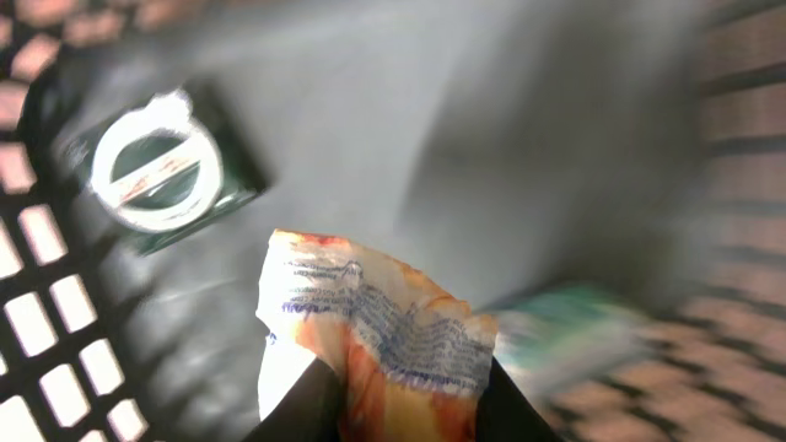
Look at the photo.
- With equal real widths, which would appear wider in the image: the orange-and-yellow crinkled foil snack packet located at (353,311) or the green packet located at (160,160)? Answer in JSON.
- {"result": "the orange-and-yellow crinkled foil snack packet"}
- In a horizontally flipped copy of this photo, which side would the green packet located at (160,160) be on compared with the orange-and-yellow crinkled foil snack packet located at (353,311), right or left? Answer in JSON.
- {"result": "right"}
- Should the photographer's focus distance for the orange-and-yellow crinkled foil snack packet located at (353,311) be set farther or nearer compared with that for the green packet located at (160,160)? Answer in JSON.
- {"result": "nearer"}
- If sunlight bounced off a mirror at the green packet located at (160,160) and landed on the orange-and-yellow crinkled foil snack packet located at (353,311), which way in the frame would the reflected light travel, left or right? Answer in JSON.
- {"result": "right"}
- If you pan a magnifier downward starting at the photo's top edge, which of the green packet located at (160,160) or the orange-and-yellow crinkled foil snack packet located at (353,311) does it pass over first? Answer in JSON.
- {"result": "the green packet"}
